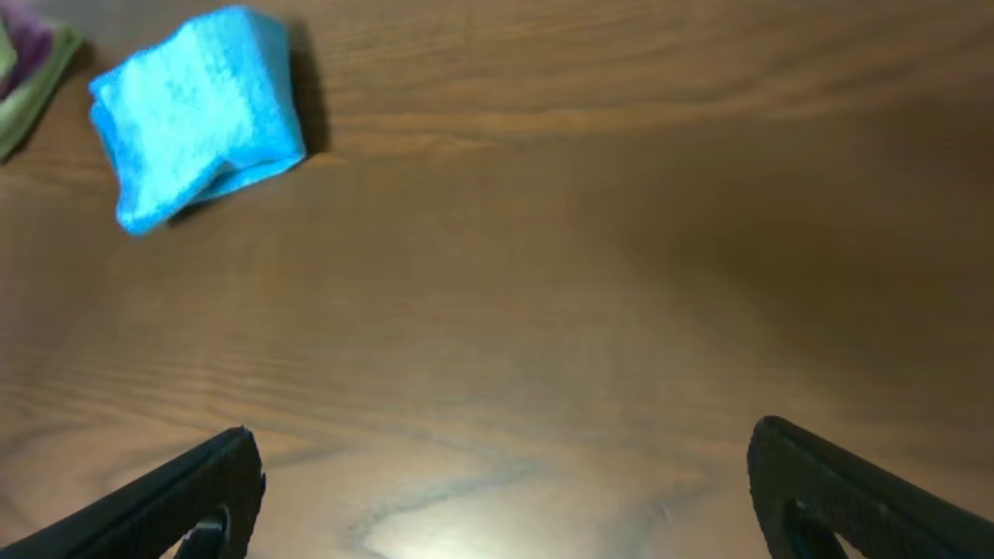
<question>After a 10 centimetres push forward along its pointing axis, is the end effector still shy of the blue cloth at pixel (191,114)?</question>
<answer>yes</answer>
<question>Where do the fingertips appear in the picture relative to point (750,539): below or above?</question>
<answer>above</answer>
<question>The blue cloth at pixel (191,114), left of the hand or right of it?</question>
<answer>left</answer>
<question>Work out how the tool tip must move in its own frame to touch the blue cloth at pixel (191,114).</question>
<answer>left: 20.2 centimetres, then up: 3.2 centimetres, then forward: 27.5 centimetres</answer>
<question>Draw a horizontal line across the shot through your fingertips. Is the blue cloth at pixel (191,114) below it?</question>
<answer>no</answer>
